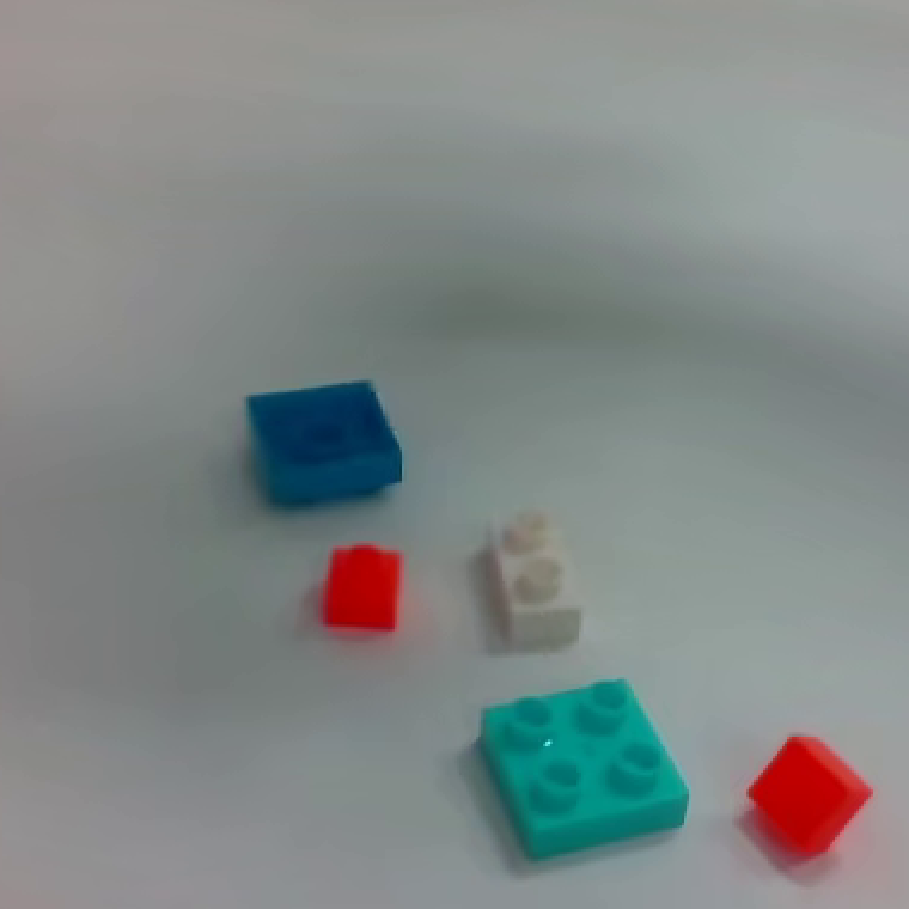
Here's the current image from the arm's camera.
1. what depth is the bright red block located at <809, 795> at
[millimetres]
around 272 mm
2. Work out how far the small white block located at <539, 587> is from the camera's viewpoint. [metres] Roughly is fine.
around 0.31 m
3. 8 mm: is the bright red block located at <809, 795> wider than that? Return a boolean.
true
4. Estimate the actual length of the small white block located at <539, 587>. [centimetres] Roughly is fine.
around 3 cm
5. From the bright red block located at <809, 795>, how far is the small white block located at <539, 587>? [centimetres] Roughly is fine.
around 7 cm
